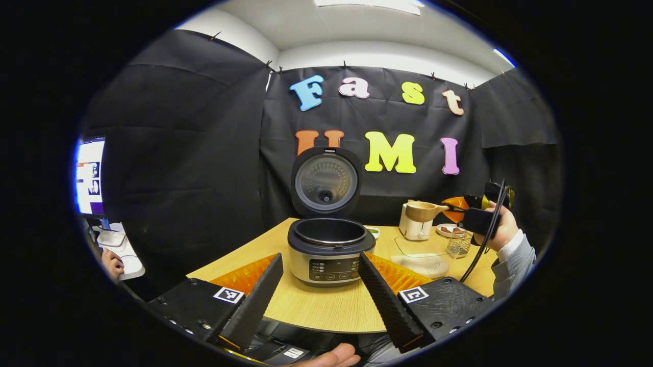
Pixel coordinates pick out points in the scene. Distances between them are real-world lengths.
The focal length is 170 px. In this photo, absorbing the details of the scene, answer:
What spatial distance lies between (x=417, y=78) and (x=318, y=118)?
3.176 ft

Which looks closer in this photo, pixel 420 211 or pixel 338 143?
pixel 420 211

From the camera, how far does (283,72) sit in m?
1.03

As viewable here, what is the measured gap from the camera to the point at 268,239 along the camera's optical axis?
62.5 centimetres

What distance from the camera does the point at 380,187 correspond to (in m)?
1.00

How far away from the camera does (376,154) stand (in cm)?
101.0

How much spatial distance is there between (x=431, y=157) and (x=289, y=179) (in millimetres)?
986

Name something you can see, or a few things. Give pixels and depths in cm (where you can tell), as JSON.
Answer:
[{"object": "glass dish", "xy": [426, 262]}, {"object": "rice cooker", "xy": [326, 252], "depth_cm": 30.6}, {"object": "toaster", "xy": [413, 229], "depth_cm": 63.1}, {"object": "monitor", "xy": [91, 176]}, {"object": "chopstick holder", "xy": [459, 243]}, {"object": "wooden spoon", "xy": [423, 210], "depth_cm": 34.5}]

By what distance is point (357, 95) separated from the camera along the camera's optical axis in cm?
99.4

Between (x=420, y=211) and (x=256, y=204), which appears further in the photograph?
(x=256, y=204)

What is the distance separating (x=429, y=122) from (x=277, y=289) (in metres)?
1.34

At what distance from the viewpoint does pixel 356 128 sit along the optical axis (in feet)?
3.35

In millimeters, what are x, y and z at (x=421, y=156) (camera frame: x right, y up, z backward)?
(650, 223, -954)

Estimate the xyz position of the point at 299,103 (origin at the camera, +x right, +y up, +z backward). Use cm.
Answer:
(-19.1, 67.5, -104.2)

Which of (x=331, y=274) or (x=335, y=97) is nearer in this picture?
(x=331, y=274)

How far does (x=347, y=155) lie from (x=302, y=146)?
646mm

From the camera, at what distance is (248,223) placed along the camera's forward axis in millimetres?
970

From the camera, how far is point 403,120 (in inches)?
38.20
